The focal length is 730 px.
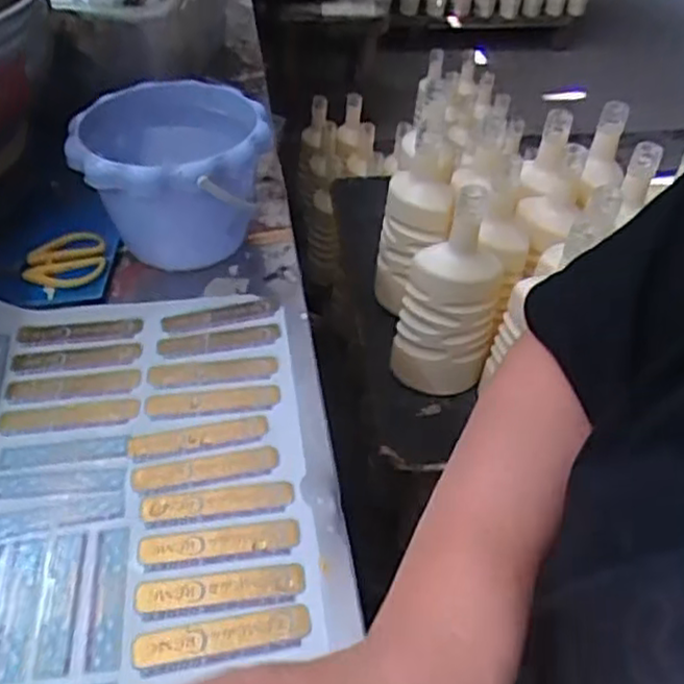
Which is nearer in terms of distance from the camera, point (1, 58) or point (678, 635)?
point (678, 635)

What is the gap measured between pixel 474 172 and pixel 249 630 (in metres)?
0.654

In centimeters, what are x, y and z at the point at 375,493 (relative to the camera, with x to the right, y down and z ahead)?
(4.9, 21.9, 105.2)

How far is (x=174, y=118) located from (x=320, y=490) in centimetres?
36.2

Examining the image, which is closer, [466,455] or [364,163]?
[466,455]

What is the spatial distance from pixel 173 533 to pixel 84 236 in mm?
291

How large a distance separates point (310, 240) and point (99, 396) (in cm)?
99.2

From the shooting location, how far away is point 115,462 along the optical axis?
18.63 inches

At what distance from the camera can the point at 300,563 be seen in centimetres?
42.5

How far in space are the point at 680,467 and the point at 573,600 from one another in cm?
6.1

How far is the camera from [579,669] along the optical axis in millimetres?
250

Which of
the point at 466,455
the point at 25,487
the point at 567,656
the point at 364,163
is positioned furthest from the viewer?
the point at 364,163

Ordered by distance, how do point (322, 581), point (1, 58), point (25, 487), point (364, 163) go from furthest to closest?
point (364, 163) → point (1, 58) → point (25, 487) → point (322, 581)

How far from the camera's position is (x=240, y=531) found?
436 mm

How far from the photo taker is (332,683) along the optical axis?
0.232 m

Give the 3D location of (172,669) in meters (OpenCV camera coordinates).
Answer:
(-0.089, 0.171, 0.381)

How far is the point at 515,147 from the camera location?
60.40 inches

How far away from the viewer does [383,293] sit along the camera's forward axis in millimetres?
981

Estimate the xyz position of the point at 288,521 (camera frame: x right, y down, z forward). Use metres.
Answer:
(-0.032, 0.109, 0.441)

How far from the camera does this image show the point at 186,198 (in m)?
0.536

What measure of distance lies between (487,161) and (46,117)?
1.576ft

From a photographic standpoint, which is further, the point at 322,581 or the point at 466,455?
the point at 322,581

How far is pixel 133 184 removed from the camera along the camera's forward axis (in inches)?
20.62
